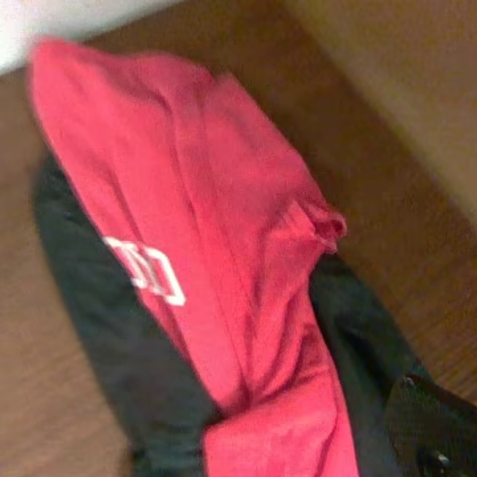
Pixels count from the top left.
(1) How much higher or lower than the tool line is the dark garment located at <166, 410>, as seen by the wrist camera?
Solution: down by 14.2 centimetres
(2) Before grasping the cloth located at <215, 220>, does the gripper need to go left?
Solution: no
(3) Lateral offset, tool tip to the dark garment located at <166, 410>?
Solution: left by 1.4 centimetres
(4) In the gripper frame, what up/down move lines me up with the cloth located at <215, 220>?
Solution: down by 4.4 centimetres
